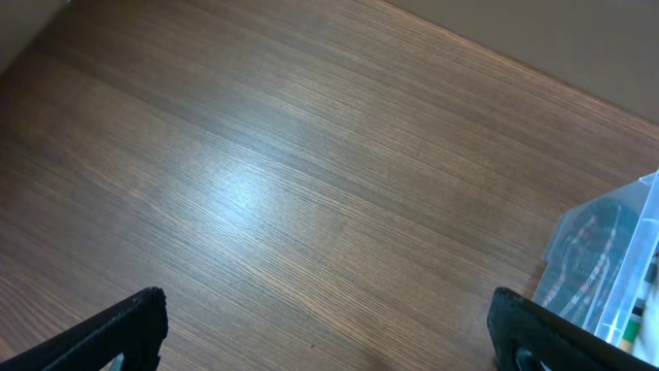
how far in front of the tool tip is the container seen at (x=602, y=245), along the approach
[m]
=> 0.150 meters
Figure out whether the container seen at (x=602, y=245) lies left or right of the hand.
=> right
